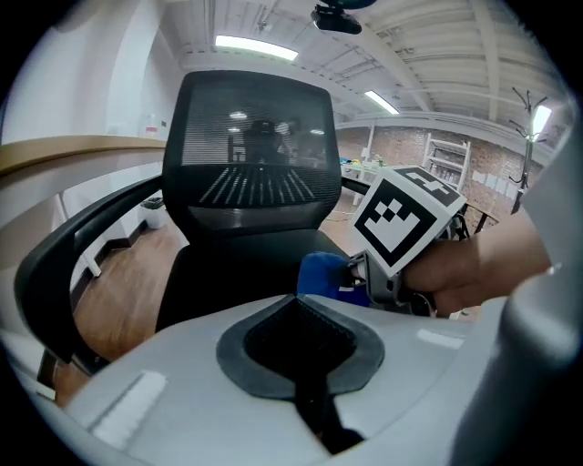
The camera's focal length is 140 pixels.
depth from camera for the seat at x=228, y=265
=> Roughly 31.6 cm from the viewpoint.
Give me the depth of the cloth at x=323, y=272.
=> Around 22.6 cm.
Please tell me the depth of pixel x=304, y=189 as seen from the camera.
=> That's 39.8 cm.
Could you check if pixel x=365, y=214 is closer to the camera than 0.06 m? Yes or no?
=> No.
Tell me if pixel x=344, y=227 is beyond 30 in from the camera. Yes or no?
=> Yes.
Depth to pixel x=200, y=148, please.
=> Roughly 26.6 cm from the viewpoint.
